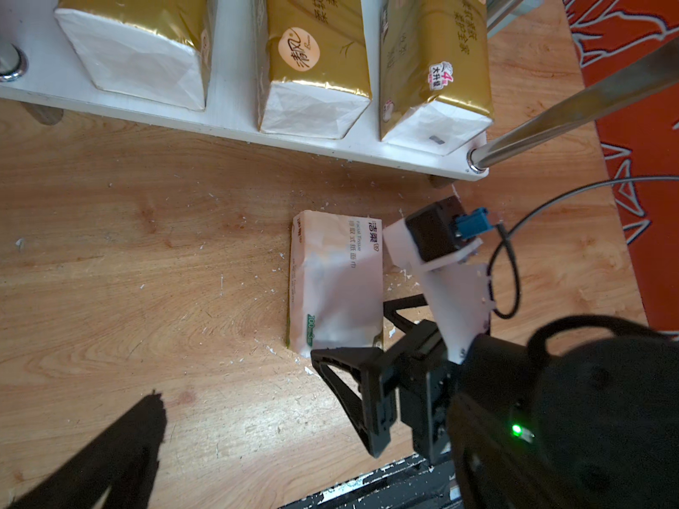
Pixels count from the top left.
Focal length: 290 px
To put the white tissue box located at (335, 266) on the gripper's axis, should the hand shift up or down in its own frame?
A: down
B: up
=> A
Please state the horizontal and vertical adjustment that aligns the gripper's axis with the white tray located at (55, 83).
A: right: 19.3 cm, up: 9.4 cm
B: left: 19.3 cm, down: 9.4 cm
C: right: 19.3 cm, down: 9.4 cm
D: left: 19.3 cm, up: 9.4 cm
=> D
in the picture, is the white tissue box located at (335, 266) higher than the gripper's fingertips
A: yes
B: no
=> A
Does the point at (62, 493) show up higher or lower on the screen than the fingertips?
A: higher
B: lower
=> B
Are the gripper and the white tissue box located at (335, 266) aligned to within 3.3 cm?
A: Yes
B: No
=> B
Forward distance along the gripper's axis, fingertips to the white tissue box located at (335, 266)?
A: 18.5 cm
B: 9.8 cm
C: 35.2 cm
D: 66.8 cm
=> A
